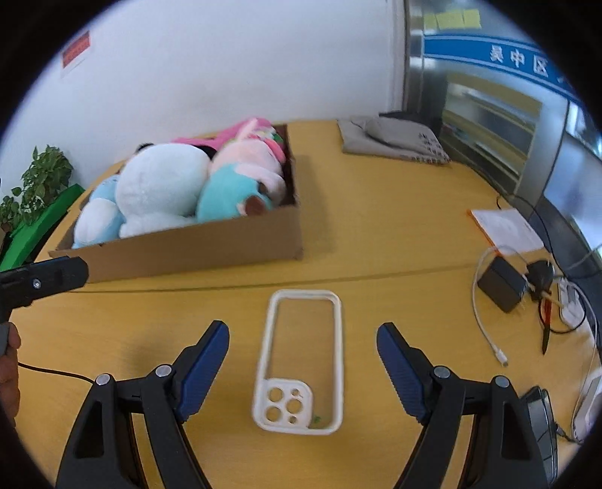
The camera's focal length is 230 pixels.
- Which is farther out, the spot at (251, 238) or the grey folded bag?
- The grey folded bag
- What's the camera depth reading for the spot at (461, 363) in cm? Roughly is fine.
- About 19 centimeters
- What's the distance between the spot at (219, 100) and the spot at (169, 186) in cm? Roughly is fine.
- About 73 centimeters
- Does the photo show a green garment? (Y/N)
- N
